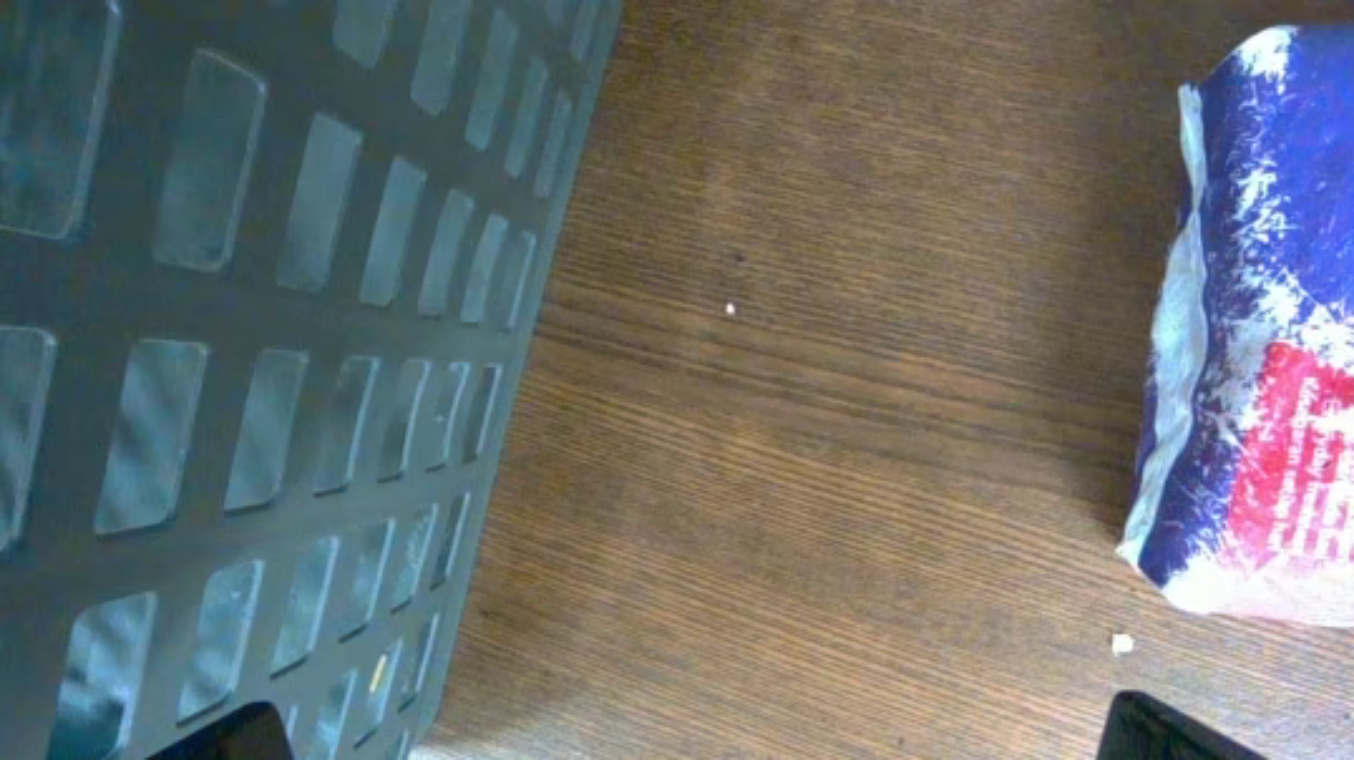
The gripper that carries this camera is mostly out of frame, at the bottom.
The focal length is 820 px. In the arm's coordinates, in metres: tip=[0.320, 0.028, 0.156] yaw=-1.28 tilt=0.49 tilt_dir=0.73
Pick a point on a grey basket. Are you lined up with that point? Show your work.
Grey basket: pixel (232, 205)
Going straight down, the gripper lands at: (818, 555)
Offset right in the image: about -0.067 m
Offset up in the image: about 0.068 m
Image right, in the arm's axes = (cos(yaw), sin(yaw)) = (cos(-1.28), sin(-1.28)) = (0.287, -0.958)
Image up, in the arm's axes = (-sin(yaw), cos(yaw)) = (0.958, 0.287)
Move = offset right * image right + offset up * image up = -0.067 * (0.287, -0.958) + 0.068 * (0.958, 0.287) = (0.046, 0.084) m
Goal = tip + move = (0.320, 0.028) + (0.046, 0.084) = (0.366, 0.112) m
Length of the move = sqrt(0.046^2 + 0.084^2) = 0.096 m
Lined up (within 0.02 m)? 0.096 >= 0.02, so no
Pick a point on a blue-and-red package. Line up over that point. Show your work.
Blue-and-red package: pixel (1317, 514)
Going straight down, the gripper lands at: (818, 555)
Offset right in the image: about 0.112 m
Offset up in the image: about 0.021 m
Image right, in the arm's axes = (cos(yaw), sin(yaw)) = (cos(-1.28), sin(-1.28)) = (0.287, -0.958)
Image up, in the arm's axes = (-sin(yaw), cos(yaw)) = (0.958, 0.287)
Move = offset right * image right + offset up * image up = 0.112 * (0.287, -0.958) + 0.021 * (0.958, 0.287) = (0.052, -0.101) m
Goal = tip + move = (0.320, 0.028) + (0.052, -0.101) = (0.372, -0.073) m
Length of the move = sqrt(0.052^2 + (-0.101)^2) = 0.114 m
Lined up already (within 0.02 m)? 0.114 >= 0.02, so no
